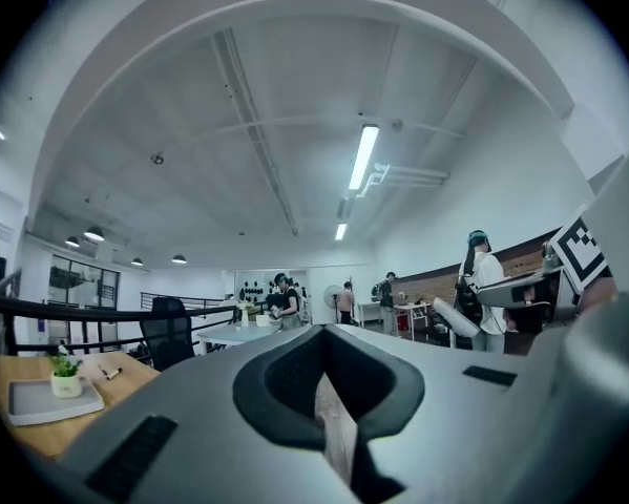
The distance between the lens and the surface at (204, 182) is 292 centimeters.
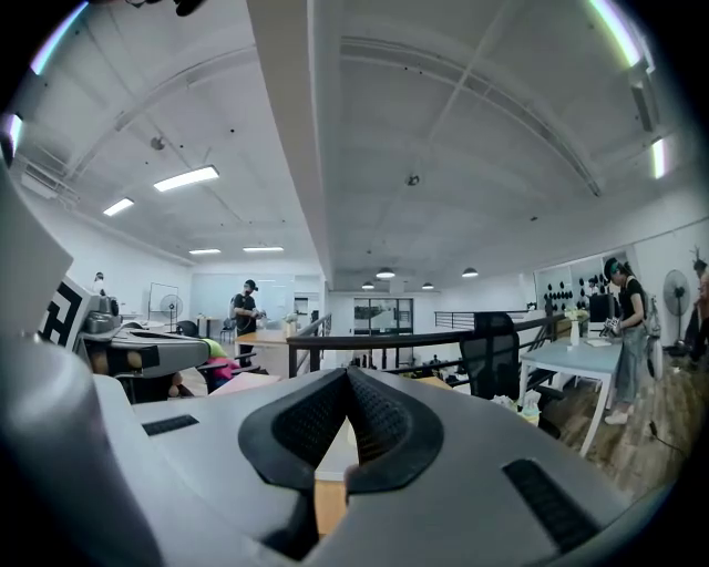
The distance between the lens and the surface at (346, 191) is 317 centimeters.
